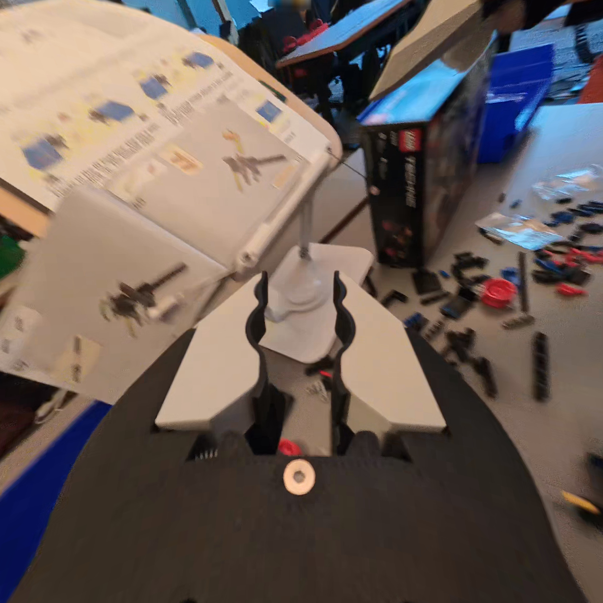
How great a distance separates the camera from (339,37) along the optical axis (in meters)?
1.817

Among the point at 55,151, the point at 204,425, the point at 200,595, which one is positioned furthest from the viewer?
the point at 55,151

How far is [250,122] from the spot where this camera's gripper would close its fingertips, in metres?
0.252

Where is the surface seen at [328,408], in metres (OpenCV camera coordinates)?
(0.033, 0.128, 0.303)

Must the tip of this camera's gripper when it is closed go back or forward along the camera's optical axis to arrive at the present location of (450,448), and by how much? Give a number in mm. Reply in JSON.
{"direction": "back", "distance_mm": 94}

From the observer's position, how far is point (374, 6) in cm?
213.2

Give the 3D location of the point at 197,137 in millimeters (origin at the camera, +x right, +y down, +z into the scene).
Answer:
(-110, -173, 266)

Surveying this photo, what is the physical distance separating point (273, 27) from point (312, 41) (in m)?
0.760

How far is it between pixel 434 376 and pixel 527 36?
4169 mm

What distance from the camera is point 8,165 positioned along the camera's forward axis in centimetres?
20.1

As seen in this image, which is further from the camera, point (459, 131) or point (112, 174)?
point (459, 131)

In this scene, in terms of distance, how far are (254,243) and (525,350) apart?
0.305m

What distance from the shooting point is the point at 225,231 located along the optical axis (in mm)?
240

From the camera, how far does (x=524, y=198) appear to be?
393 mm

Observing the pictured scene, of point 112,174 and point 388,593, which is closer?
point 388,593

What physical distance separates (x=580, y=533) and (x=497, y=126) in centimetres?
52.6

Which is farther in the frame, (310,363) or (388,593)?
(310,363)

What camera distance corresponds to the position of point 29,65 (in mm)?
245

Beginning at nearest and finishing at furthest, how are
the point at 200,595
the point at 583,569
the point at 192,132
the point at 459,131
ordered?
the point at 200,595 → the point at 583,569 → the point at 192,132 → the point at 459,131

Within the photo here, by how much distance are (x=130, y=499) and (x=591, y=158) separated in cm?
64.8

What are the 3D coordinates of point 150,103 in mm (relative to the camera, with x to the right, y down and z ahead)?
(-156, -204, 261)

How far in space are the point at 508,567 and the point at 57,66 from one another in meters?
0.438

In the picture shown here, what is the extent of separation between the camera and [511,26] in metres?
0.158

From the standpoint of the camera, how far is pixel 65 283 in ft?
0.665

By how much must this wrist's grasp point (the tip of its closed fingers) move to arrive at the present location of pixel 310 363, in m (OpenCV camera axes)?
(0.013, 0.101, 0.196)

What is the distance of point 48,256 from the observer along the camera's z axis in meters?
0.197

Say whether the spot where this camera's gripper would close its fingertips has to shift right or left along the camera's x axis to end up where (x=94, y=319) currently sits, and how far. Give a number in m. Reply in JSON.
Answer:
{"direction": "left", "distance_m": 0.174}
